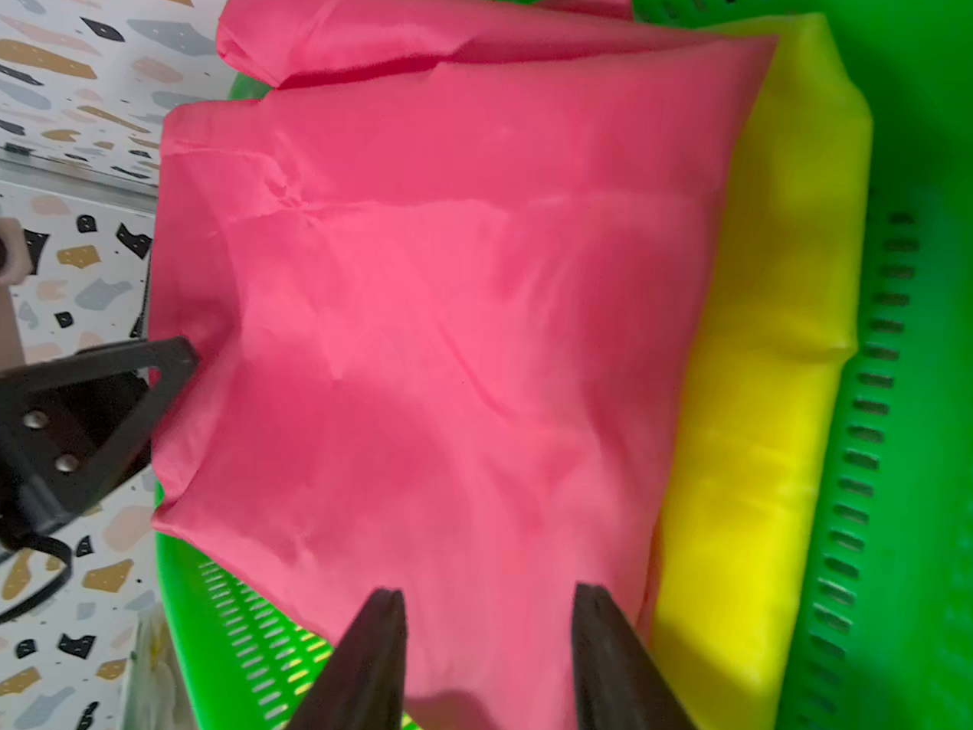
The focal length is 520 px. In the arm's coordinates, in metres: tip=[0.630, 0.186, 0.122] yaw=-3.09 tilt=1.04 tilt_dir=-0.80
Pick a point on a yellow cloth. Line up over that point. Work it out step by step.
Yellow cloth: pixel (774, 340)
Where the gripper would land: (685, 566)
Offset right in the picture ≈ 0.030 m
Offset up in the picture ≈ 0.055 m
Picture right, in the arm's axes = (cos(yaw), sin(yaw)) = (cos(-3.09), sin(-3.09)) = (-0.999, -0.052)
Picture up, in the arm's axes = (-sin(yaw), cos(yaw)) = (0.052, -0.999)
Move = offset right * picture right + offset up * picture up = 0.030 * (-0.999, -0.052) + 0.055 * (0.052, -0.999) = (-0.027, -0.057) m
Target = tip + move = (0.630, 0.186) + (-0.027, -0.057) = (0.603, 0.129) m
Length of the move = sqrt((-0.027)^2 + (-0.057)^2) = 0.063 m
Already lined up (within 0.02 m)? 0.063 >= 0.02, so no
